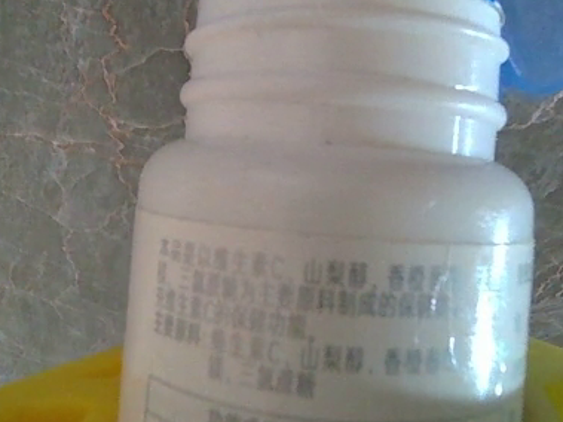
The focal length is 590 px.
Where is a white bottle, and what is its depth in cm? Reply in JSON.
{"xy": [332, 287], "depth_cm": 5.4}
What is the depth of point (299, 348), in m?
0.054
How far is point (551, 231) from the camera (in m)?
0.129
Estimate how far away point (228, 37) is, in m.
0.063
